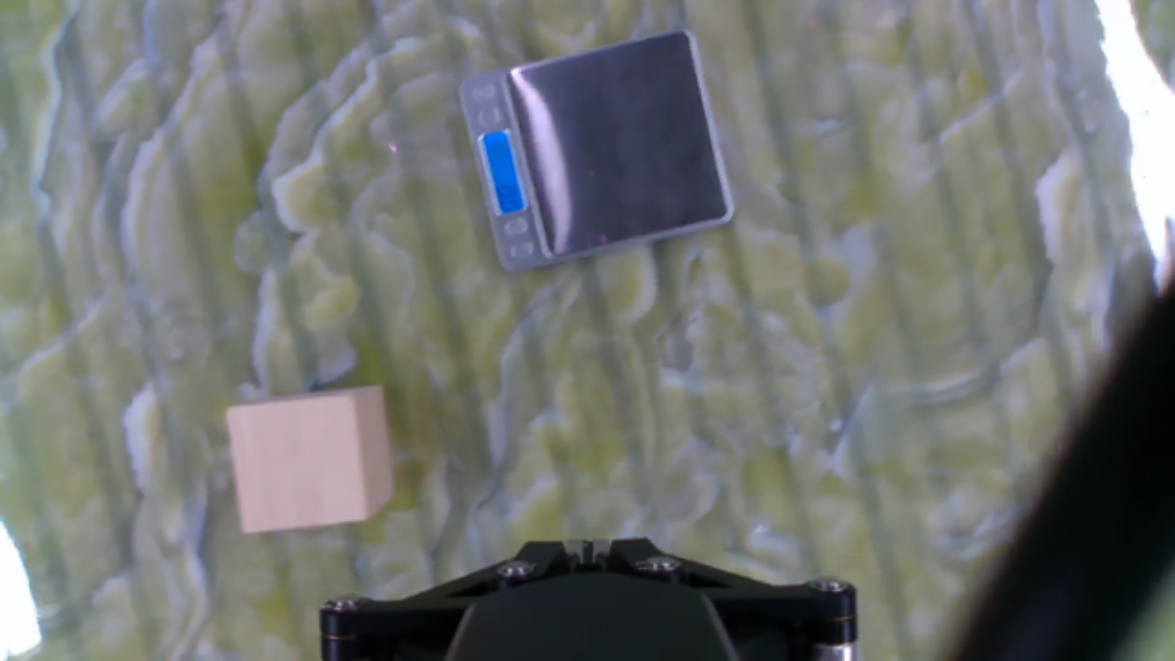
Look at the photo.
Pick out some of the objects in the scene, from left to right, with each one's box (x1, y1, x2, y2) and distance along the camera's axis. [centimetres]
wooden cube: [228, 386, 393, 532], 39.4 cm
digital pocket scale: [461, 31, 734, 270], 43.9 cm

